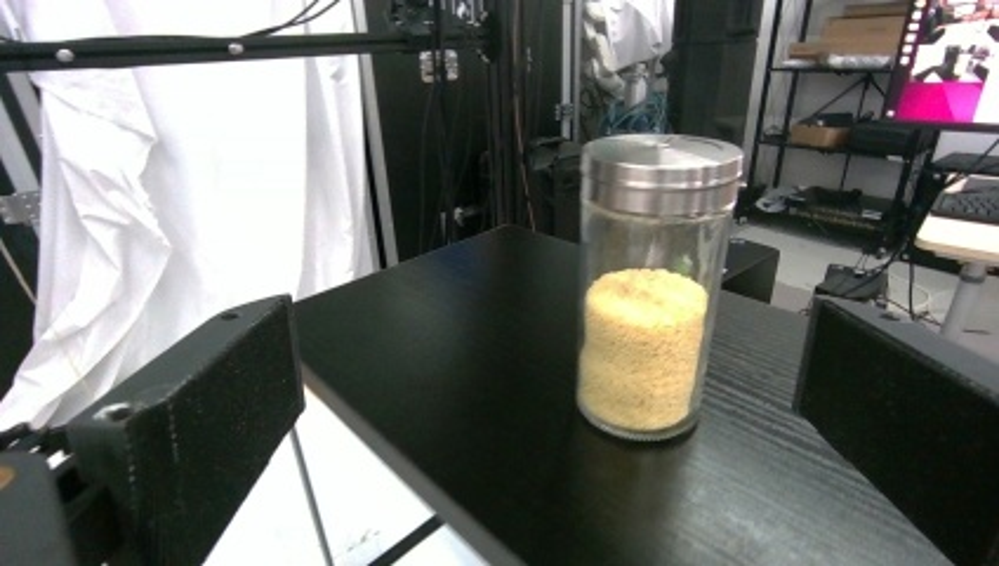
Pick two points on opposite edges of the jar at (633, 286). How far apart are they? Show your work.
Actual span ~ 4.4 cm
Edge pixels: (583, 285), (717, 289)
Apparent span = sqrt((717 - 583)**2 + (289 - 285)**2) = 134 px
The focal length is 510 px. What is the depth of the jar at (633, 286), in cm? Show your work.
Depth = focal length * actual span / apparent span = 510 * 4.4 / 134 = 16.7 cm
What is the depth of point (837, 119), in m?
2.544
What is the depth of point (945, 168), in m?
2.075
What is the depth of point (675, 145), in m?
0.166
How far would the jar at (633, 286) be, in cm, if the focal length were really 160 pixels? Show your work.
Depth = focal length * actual span / apparent span = 160 * 4.4 / 134 = 5.3 cm
